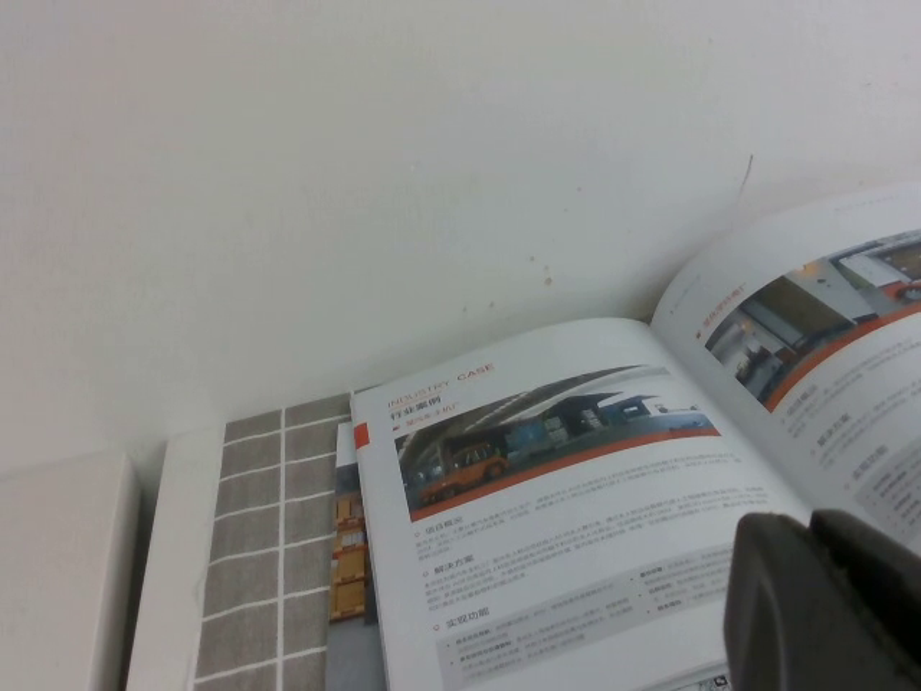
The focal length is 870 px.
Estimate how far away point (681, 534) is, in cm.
39.6
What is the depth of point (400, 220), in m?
0.545
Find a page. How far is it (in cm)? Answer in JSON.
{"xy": [557, 490], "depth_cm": 44.2}
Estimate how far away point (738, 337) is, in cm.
51.2
